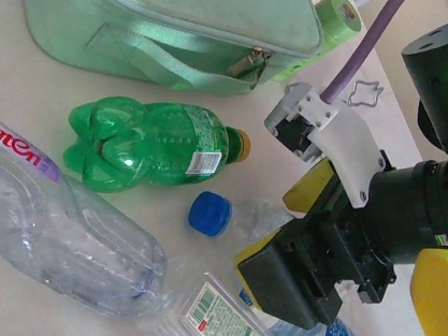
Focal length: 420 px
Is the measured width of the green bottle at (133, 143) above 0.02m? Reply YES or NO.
YES
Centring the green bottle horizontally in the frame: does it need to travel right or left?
Right
